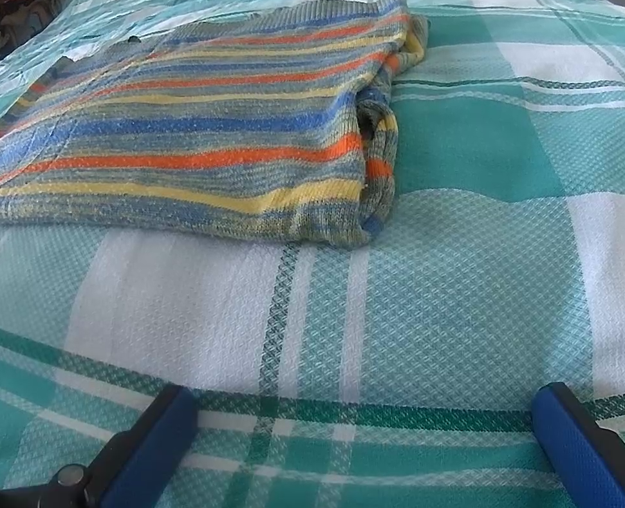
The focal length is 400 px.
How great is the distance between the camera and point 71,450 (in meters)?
0.083

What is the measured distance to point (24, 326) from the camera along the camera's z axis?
0.365ft

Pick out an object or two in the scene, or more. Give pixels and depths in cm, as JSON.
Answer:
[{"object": "striped knit sweater", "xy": [190, 122], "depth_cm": 17.8}, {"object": "bed", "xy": [582, 192], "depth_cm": 11.3}]

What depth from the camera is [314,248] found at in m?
0.116

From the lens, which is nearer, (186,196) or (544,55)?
(186,196)

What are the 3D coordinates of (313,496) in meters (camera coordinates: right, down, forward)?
(-0.001, 0.051, 0.072)

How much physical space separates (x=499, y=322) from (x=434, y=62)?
0.579 feet

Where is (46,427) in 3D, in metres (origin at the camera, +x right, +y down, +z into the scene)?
(-0.078, 0.047, 0.086)

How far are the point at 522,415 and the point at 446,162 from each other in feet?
0.300

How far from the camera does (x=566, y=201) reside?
0.364 feet

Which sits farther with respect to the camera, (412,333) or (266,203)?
(266,203)

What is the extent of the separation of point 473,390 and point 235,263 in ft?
0.245

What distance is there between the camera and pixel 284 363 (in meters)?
0.092

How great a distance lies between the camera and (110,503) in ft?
0.181

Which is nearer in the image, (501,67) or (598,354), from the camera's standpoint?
(598,354)

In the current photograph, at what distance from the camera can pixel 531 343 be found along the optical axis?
0.274 ft

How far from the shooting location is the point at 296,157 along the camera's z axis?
0.140 metres

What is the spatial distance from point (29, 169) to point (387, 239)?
211mm
